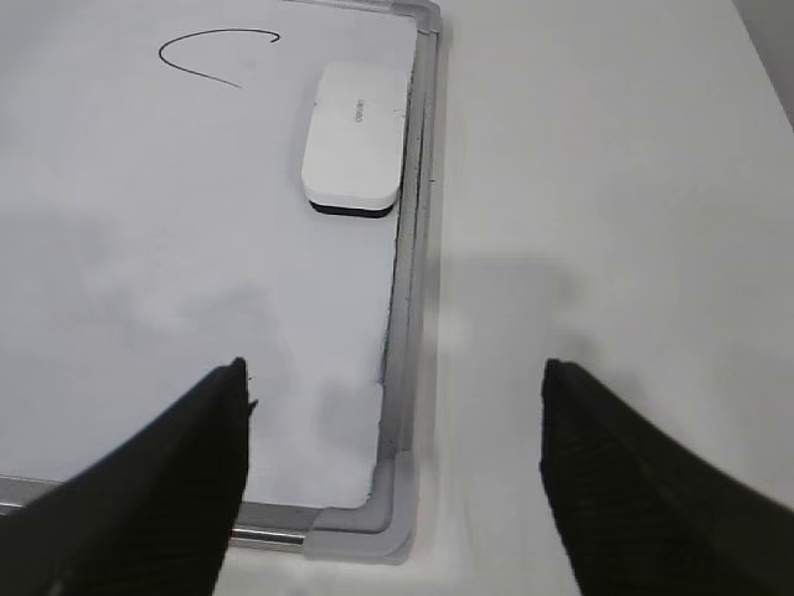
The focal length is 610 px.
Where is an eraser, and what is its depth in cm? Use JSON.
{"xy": [356, 138], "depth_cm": 38.3}
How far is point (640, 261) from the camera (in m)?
0.391
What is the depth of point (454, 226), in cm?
39.4
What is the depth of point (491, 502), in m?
0.300
